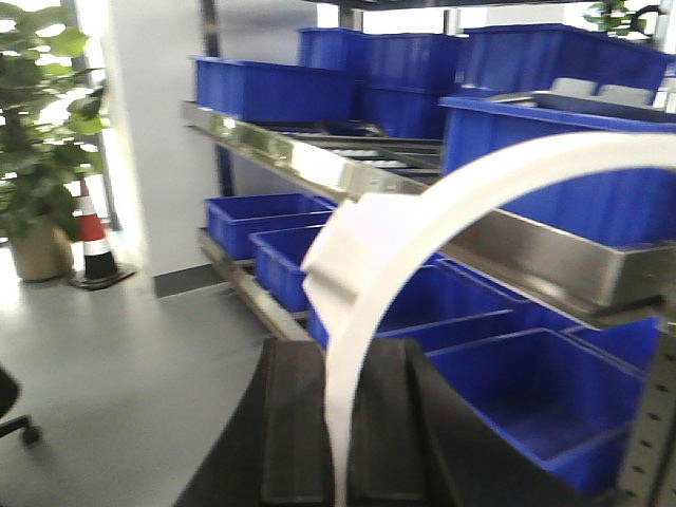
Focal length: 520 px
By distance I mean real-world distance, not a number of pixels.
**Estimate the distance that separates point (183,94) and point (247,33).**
That's roughly 0.376 m.

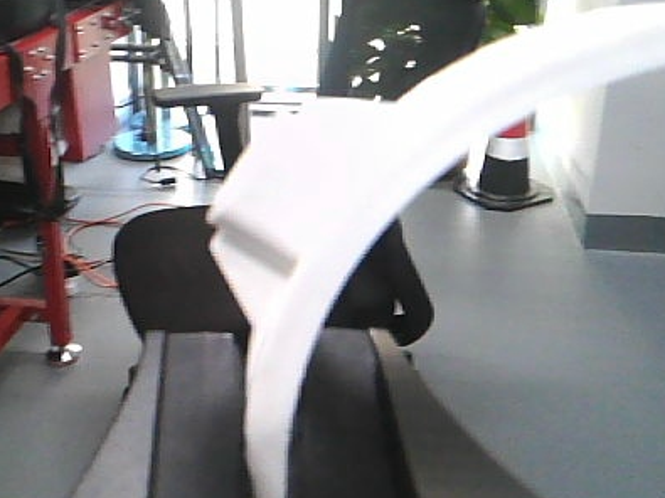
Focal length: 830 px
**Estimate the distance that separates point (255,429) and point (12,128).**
That's roughly 1.795 m.

